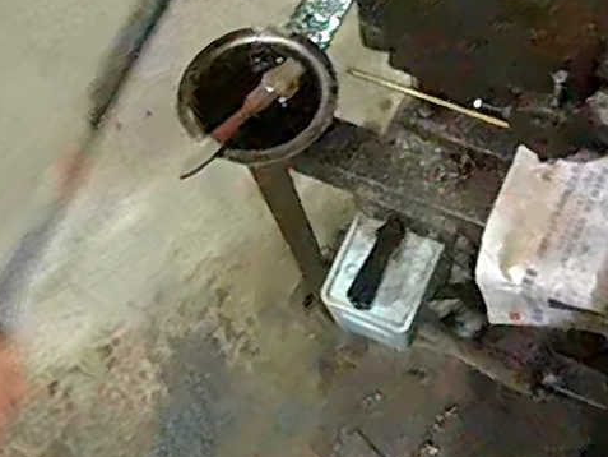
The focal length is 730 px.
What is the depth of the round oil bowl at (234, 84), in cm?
63.1
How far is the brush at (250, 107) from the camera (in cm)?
62.3
